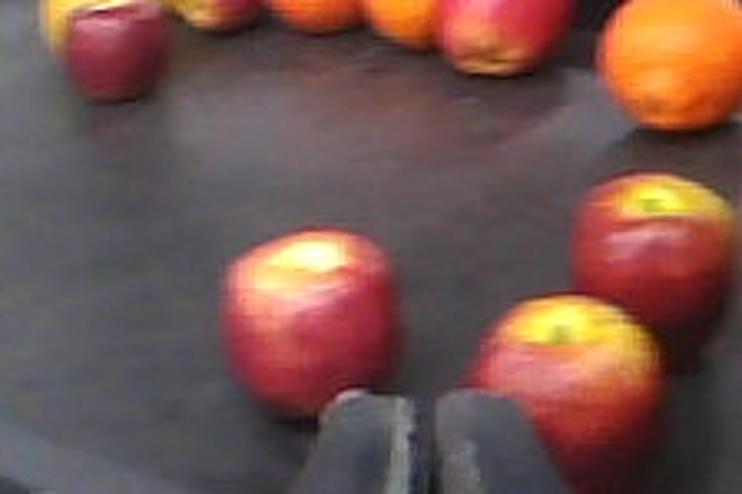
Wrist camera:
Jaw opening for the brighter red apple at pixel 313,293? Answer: About 7.5 centimeters
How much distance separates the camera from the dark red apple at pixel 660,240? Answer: About 68.5 centimeters
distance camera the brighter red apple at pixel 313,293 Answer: About 68.5 centimeters
